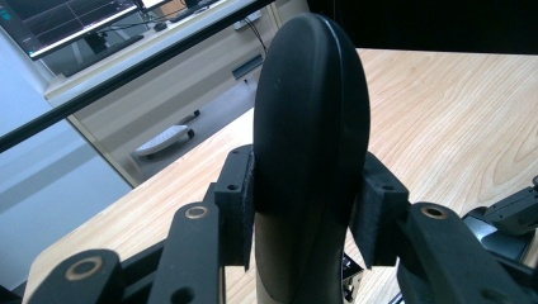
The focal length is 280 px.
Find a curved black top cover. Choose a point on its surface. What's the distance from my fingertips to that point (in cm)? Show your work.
Where the fingertips would meet: pixel (294, 167), depth: about 11.2 cm
Curved black top cover: pixel (312, 105), depth: about 7.1 cm
Ahead = object depth - fingertip depth = 7.1 - 11.2 = -4.1 cm
Right of the fingertips: about 0.1 cm
Down from the fingertips: about -1.8 cm
Straight-line distance = sqrt(ahead^2 + right^2 + down^2) = sqrt((-4.1)^2 + 0.1^2 + (-1.8)^2) = 4.5 cm
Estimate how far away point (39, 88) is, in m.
1.152
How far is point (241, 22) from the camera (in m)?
1.468
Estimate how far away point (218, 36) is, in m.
1.456
